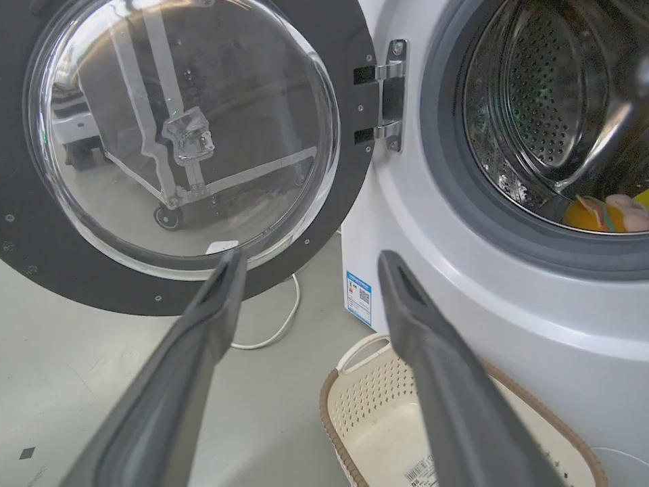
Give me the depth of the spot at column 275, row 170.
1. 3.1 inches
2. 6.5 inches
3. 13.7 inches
3
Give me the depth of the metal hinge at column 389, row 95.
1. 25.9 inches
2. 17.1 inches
2
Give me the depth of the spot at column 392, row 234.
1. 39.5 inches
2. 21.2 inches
2
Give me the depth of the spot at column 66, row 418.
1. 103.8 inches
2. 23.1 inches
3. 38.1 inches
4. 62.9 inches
2
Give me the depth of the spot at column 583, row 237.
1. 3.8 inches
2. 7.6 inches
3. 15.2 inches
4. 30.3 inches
3
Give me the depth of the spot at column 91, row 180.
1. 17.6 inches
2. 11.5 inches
2
